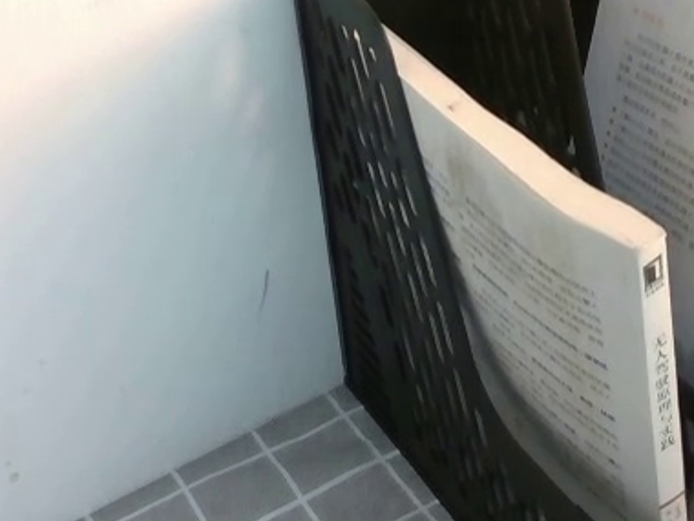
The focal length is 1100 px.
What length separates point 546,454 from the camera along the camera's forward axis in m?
0.469

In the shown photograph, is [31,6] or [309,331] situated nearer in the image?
[31,6]

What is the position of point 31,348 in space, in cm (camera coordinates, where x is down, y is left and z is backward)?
(4.3, 15.6, -55.3)

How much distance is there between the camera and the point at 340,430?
2.156ft

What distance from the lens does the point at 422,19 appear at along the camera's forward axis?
21.72 inches

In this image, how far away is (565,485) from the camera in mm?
467

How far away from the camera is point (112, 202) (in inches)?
21.19

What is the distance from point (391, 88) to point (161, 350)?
0.228 m

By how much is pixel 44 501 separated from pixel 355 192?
24.1cm

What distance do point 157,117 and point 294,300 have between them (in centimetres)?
15.5

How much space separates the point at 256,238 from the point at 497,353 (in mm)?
179

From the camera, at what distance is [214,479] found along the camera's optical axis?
640 mm

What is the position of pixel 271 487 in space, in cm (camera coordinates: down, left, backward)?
(12.8, 4.3, -63.1)

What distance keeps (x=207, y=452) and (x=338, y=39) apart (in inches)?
11.09

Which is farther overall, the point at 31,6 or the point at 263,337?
the point at 263,337

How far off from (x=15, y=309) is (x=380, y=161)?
19.3 centimetres

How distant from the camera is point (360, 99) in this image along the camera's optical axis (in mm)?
490

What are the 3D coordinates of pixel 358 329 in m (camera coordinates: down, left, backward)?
(0.039, -0.007, -0.620)

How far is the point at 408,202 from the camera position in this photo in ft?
1.587

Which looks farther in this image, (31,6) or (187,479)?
(187,479)

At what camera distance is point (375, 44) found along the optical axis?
45.1 centimetres
